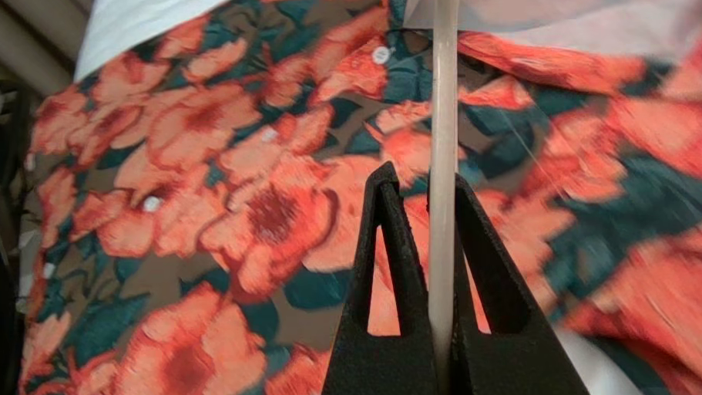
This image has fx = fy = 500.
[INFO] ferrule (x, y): No ferrule in this image
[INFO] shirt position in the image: (210, 153)
